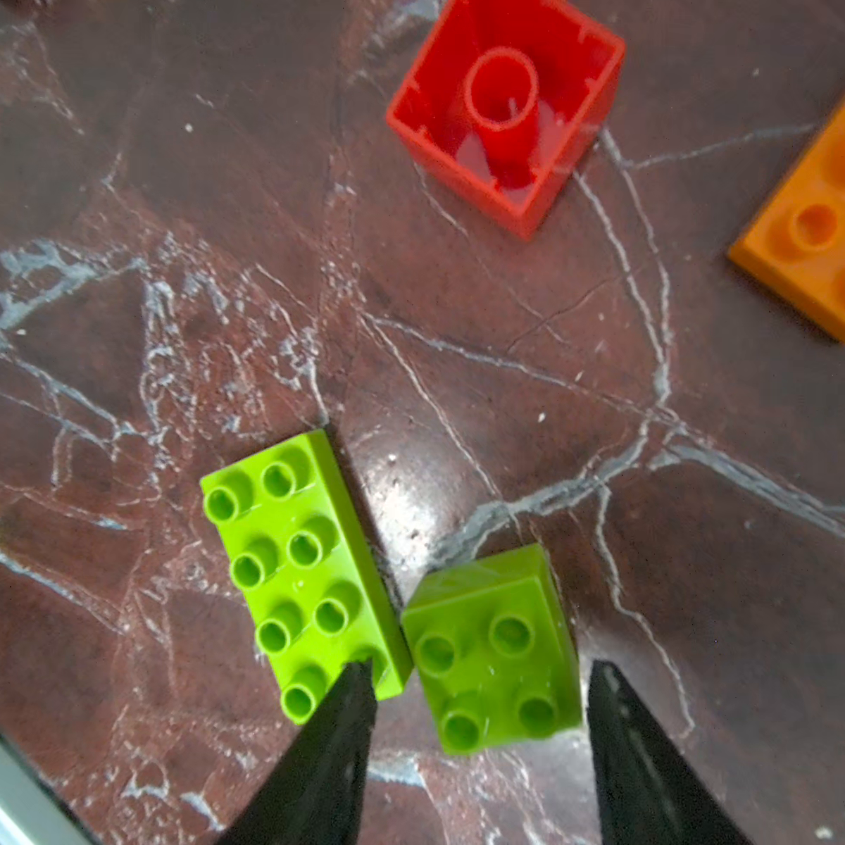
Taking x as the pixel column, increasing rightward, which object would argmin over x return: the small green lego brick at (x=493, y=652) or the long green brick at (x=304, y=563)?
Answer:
the long green brick
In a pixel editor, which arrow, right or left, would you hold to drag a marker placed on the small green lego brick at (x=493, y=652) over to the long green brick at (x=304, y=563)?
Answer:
left
